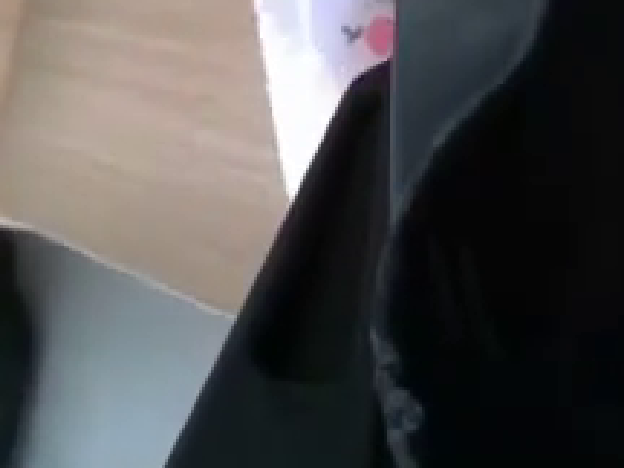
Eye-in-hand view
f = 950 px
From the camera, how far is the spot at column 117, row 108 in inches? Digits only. 22.1
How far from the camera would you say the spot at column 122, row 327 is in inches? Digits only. 65.7
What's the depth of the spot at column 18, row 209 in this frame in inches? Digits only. 24.3
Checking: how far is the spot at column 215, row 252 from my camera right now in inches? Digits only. 19.1
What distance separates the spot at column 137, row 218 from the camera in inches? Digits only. 21.0
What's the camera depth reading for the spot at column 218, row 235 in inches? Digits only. 19.1
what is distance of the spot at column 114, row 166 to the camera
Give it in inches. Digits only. 21.8
